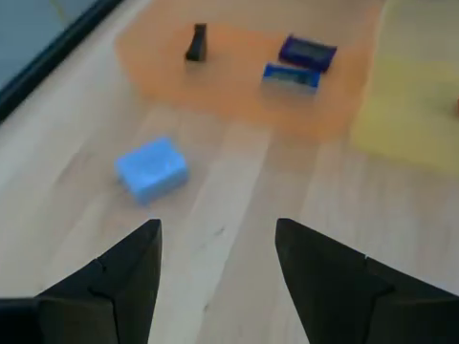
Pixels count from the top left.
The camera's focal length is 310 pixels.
Looking at the picture, what's the actual width of the light-blue block? I need it in cm. Number only.

6

Estimate how far from the lens the light-blue block is. I need it in cm. Number only.

28

